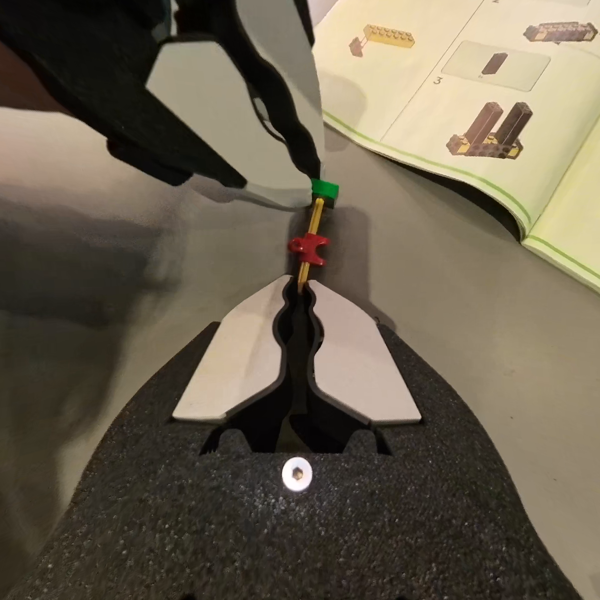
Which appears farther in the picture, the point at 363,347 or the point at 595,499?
the point at 595,499

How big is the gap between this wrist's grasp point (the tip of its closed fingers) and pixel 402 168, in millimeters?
99

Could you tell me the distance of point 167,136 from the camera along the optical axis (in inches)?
2.91

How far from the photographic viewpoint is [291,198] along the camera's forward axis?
0.413ft

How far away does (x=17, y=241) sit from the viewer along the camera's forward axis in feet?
0.493

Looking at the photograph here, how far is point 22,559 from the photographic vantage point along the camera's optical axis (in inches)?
4.87

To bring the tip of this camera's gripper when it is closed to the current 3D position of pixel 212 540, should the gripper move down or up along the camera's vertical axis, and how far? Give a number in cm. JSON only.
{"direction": "down", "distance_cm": 4.9}

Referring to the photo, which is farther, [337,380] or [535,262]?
[535,262]

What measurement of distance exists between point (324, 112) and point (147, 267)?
14.9 cm

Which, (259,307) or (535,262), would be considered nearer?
(259,307)

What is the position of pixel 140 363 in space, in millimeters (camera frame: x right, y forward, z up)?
(-88, 140, -36)

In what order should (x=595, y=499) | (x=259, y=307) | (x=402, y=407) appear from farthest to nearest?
(x=595, y=499) → (x=259, y=307) → (x=402, y=407)

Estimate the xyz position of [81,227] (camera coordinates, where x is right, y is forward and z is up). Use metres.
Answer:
(-0.132, 0.152, 0.044)

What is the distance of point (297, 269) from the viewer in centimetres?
14.9

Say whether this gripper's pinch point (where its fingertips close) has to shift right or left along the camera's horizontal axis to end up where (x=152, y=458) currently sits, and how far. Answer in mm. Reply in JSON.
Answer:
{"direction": "left", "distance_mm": 33}

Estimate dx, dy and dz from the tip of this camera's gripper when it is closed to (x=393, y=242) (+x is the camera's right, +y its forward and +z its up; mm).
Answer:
(56, 9, 26)

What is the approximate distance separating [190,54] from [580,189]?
220 mm

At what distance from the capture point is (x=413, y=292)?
5.80 inches

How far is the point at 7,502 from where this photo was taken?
0.128 metres

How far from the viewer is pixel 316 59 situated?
171mm

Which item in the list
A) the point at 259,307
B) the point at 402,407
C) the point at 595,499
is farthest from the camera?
the point at 595,499

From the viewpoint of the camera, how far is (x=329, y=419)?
0.232 feet

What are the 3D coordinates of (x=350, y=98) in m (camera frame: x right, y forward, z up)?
(0.033, 0.166, 0.133)

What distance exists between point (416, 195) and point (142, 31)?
14.6cm

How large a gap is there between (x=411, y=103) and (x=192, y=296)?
18.4 cm

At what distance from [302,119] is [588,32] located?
0.668ft

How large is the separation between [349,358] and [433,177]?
5.58 inches
